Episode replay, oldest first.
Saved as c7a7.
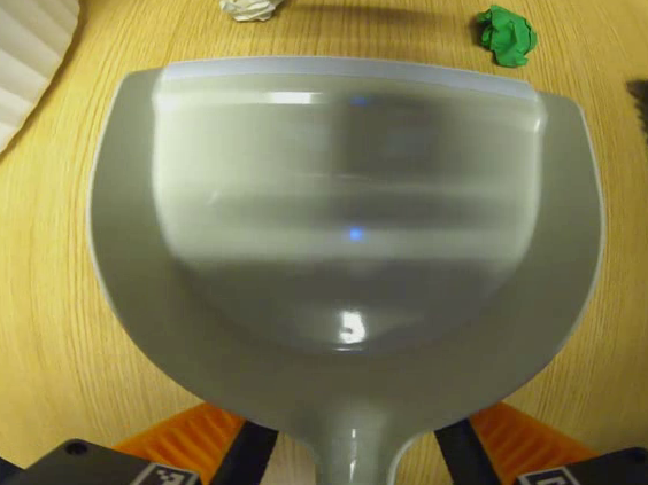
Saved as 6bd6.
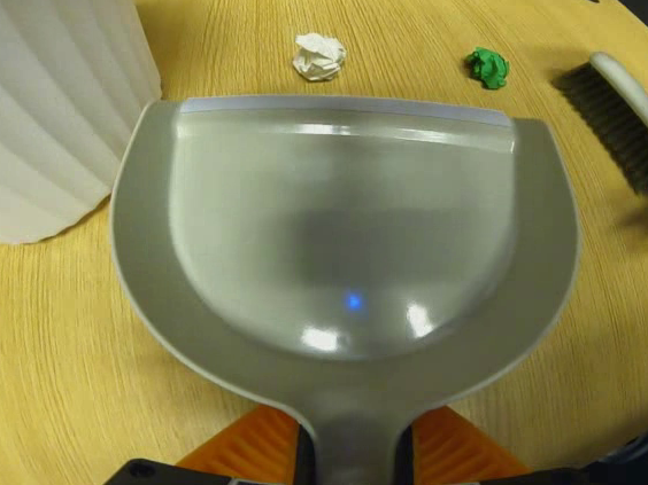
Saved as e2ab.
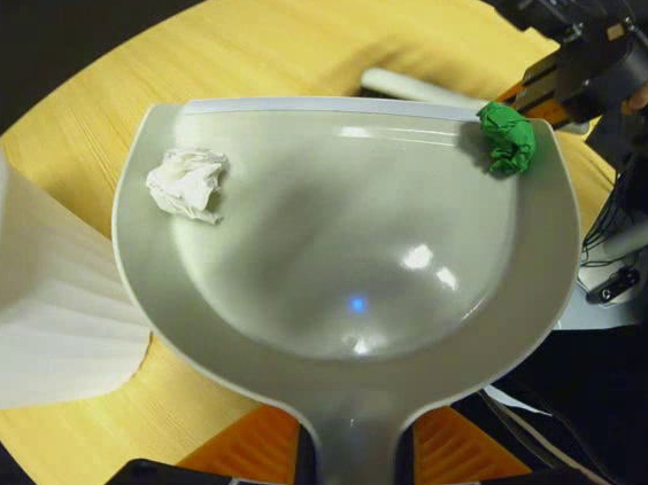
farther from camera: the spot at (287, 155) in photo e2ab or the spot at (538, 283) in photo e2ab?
Comparing the spot at (538, 283) in photo e2ab and the spot at (287, 155) in photo e2ab, the more distant object is the spot at (287, 155) in photo e2ab.
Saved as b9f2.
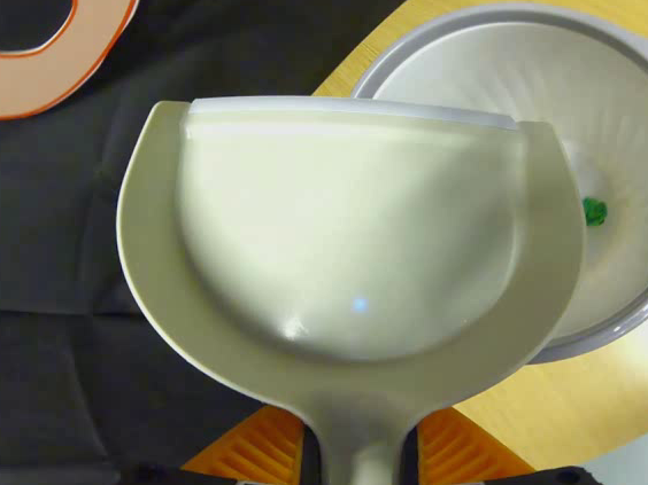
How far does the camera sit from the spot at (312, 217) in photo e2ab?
In camera coordinates, the spot at (312, 217) in photo e2ab has a depth of 155 mm.
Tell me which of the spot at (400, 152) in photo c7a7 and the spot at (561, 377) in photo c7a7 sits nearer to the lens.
Between the spot at (400, 152) in photo c7a7 and the spot at (561, 377) in photo c7a7, the one closer to the camera is the spot at (400, 152) in photo c7a7.
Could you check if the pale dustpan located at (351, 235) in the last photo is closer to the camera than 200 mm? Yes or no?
Yes.
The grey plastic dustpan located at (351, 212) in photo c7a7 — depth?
By my estimate, the grey plastic dustpan located at (351, 212) in photo c7a7 is 132 mm from the camera.
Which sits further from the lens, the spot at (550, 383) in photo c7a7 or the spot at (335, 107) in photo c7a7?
Of the pair the spot at (335, 107) in photo c7a7 and the spot at (550, 383) in photo c7a7, the one farther out is the spot at (550, 383) in photo c7a7.
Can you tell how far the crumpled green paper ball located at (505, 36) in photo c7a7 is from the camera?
The range from the camera to the crumpled green paper ball located at (505, 36) in photo c7a7 is 137 mm.
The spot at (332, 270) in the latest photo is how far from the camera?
The distance from the camera to the spot at (332, 270) in the latest photo comes out to 147 mm.
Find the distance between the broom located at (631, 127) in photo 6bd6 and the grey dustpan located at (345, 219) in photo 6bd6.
The distance from the broom located at (631, 127) in photo 6bd6 to the grey dustpan located at (345, 219) in photo 6bd6 is 244 mm.
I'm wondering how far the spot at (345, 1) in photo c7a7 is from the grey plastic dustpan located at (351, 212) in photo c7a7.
The distance of the grey plastic dustpan located at (351, 212) in photo c7a7 from the spot at (345, 1) in photo c7a7 is about 127 mm.
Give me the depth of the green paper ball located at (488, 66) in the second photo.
From where the picture was taken, the green paper ball located at (488, 66) in the second photo is about 200 mm away.
